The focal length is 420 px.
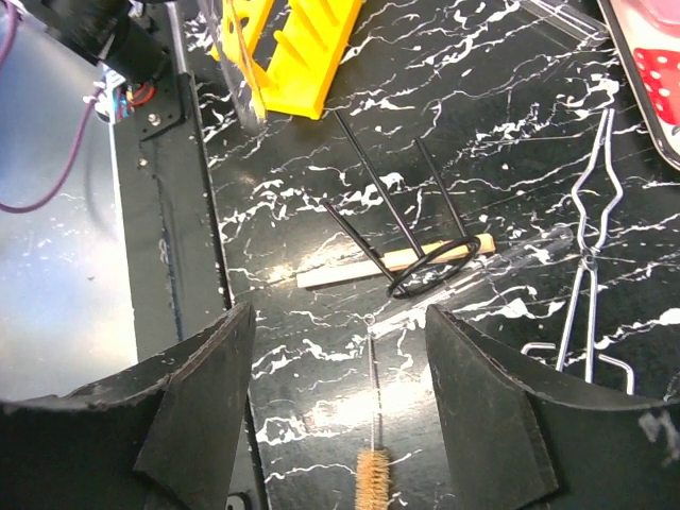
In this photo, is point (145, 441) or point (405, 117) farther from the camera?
point (405, 117)

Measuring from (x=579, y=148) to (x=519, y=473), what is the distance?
338 mm

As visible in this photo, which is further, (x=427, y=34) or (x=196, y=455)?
(x=427, y=34)

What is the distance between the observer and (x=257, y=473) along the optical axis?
0.377 meters

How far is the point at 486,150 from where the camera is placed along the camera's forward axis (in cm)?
36.5

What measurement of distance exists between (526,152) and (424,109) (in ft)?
0.336

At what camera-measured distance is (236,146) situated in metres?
0.465

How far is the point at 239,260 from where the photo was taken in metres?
0.433

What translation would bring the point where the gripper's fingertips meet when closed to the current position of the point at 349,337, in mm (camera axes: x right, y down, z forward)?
(6, 50, 225)

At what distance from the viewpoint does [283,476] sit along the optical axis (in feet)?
1.214

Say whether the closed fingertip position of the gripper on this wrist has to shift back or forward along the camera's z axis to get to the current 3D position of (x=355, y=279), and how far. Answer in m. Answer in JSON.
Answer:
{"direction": "forward", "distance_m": 0.234}

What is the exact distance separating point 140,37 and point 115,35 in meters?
0.031

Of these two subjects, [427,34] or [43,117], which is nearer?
[427,34]

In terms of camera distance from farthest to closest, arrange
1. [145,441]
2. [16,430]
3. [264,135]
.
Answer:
[264,135] → [145,441] → [16,430]

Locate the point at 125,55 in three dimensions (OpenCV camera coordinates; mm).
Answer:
(-252, -236, 476)

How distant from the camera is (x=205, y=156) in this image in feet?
1.573

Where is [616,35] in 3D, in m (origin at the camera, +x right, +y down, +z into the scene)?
(0.219, -0.180, 0.330)

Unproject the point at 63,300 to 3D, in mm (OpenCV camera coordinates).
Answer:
(-348, 50, 510)

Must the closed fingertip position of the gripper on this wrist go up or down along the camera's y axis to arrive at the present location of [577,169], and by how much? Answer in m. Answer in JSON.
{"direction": "up", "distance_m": 0.093}

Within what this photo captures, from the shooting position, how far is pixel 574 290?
1.036ft

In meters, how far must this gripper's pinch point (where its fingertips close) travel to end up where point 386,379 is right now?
0.225

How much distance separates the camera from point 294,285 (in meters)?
0.404

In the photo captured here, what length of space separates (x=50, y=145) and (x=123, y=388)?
0.660m

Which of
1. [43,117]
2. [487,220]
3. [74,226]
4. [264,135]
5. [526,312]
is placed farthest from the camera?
[43,117]

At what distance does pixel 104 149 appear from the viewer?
53.9 cm

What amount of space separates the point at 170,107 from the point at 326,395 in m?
0.384

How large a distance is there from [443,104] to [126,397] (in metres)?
0.383
